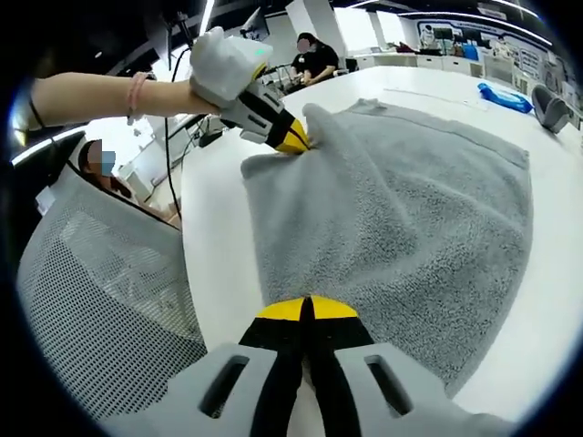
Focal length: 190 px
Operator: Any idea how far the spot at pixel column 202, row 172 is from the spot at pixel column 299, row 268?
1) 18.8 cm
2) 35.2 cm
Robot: 2
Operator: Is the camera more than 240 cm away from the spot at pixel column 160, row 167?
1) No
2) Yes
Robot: 2
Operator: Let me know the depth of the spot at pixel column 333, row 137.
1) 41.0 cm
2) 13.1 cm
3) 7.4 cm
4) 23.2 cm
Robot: 4
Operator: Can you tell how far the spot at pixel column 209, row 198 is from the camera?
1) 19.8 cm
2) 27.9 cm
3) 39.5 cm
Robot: 2
